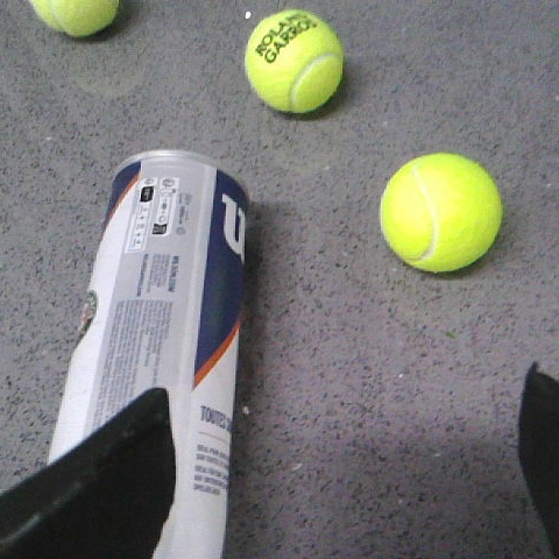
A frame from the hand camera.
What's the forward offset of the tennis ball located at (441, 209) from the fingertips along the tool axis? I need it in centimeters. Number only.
18.8

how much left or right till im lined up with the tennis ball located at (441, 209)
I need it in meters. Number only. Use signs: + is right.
0.050

